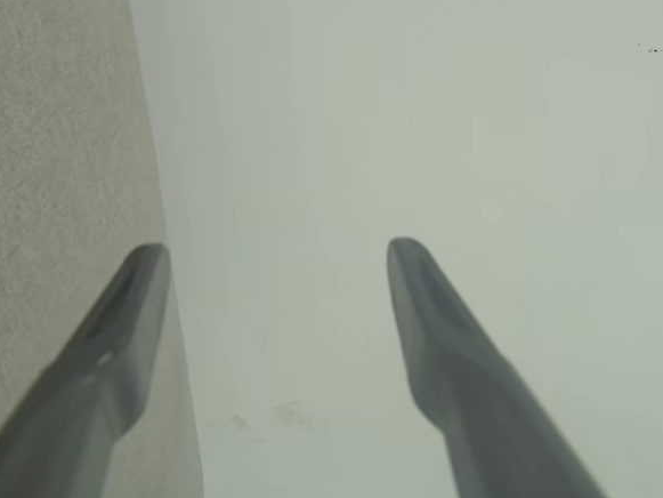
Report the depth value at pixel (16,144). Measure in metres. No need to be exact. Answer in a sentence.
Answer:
The camera is separated from pixel (16,144) by 0.22 m.
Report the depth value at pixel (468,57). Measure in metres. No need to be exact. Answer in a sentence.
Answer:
The camera is separated from pixel (468,57) by 0.61 m.
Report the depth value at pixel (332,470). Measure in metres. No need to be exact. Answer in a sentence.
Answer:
The camera is separated from pixel (332,470) by 1.06 m.
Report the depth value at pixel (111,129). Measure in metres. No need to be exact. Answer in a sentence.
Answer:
The camera is separated from pixel (111,129) by 0.33 m.
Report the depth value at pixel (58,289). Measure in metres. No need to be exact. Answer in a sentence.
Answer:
The camera is separated from pixel (58,289) by 0.26 m.
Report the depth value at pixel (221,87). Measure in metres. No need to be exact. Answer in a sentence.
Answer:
The camera is separated from pixel (221,87) by 0.62 m.
